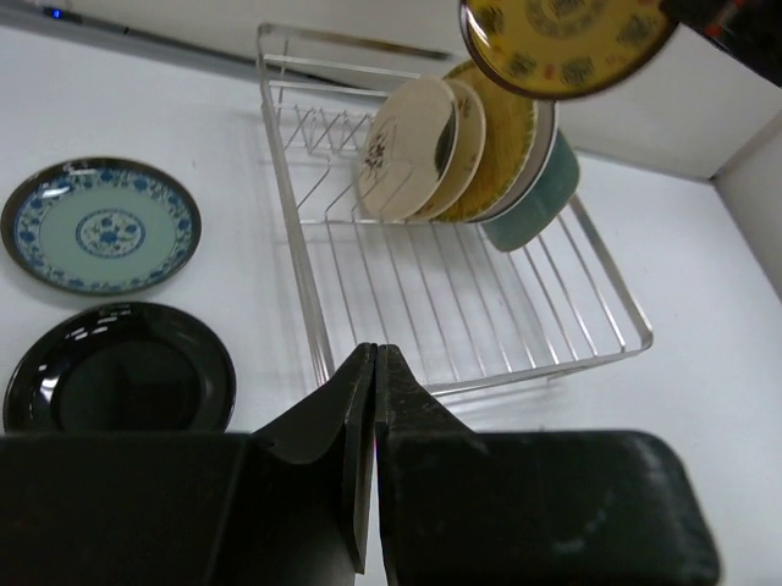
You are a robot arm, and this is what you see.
Is the gripper to the left of the cream plate at pixel <409, 147> in the image? Return a boolean.

True

How far off are the gripper fingertips from the pale green plate at pixel <538, 195> in cm? Round it.

38 cm

what sideways move puts the gripper in line with the blue-patterned plate at pixel <100, 225> in cm? Round it.

Left: 25 cm

Quick check: fingertips to the cream plate at pixel <409, 147>, along the approach axis, how far in cm? Round it.

35 cm

